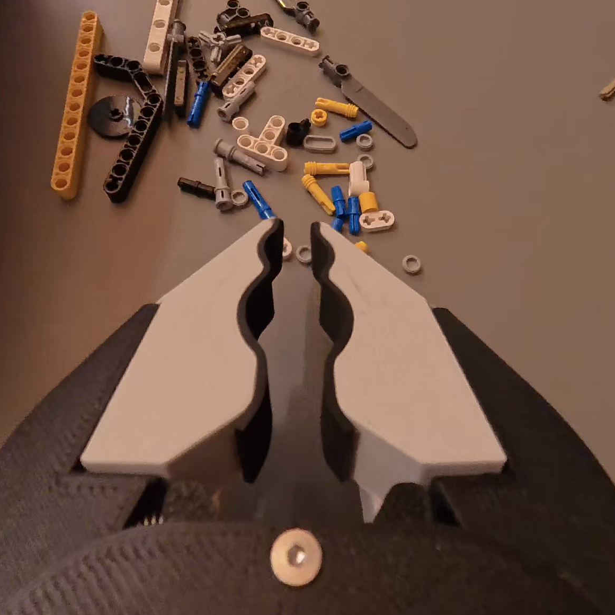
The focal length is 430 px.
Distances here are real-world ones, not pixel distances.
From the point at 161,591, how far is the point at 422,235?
0.163m

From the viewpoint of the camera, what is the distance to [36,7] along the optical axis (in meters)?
0.204

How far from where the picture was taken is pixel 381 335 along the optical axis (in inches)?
3.50

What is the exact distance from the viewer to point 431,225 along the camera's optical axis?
186 millimetres

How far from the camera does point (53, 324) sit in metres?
0.160

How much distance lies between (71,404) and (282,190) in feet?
0.438

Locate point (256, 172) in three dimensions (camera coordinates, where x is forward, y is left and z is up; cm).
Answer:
(18.3, 2.3, 6.1)

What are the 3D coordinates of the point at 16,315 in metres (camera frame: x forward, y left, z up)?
(0.160, 0.110, -0.001)

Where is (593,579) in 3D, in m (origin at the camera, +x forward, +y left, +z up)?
(0.056, -0.035, -0.032)

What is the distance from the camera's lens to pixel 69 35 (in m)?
0.200

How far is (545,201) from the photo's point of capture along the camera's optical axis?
19.5 centimetres

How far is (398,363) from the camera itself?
0.272 feet

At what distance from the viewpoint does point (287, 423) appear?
15.8 centimetres

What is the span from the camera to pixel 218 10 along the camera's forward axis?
21.4 cm
